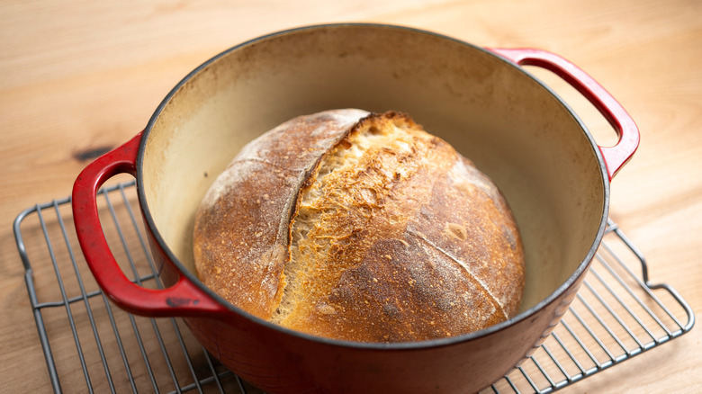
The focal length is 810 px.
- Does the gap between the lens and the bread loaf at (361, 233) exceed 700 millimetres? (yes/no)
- No.
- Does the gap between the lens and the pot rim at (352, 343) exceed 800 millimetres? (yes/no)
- No.
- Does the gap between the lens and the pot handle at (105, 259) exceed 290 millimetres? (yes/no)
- Yes.
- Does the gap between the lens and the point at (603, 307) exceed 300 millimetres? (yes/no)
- Yes.
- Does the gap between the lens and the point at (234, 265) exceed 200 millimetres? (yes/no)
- Yes.
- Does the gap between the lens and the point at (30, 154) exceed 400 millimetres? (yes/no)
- Yes.
